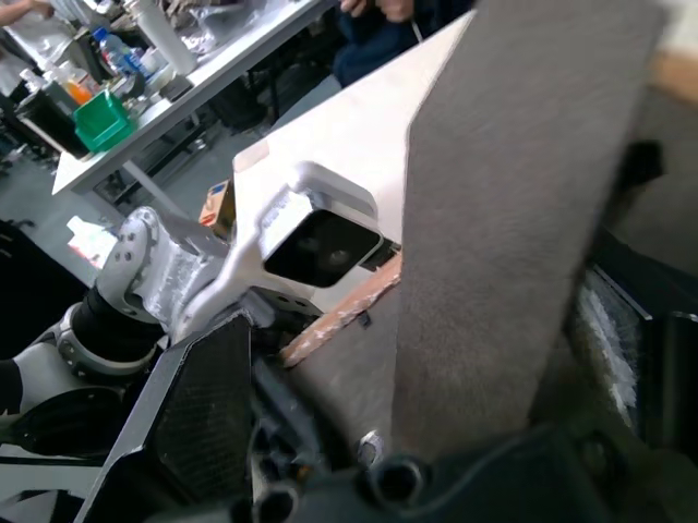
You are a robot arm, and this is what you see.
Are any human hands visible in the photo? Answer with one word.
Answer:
Yes
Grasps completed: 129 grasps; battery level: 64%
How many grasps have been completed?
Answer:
129 grasps
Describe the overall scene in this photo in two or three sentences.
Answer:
The view is tilted and shows an indoor workspace with white-topped tables, one of them cluttered with bottles and other items. A white and grey robot arm is on the left, with a white device with a black front near the middle and a large grey-brown flat panel beside it. Dark gripper parts fill the bottom, and parts of people can be seen near the top.
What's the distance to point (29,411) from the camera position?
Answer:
Depth: 29.4 cm.
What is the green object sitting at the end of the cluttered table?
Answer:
A plastic bin
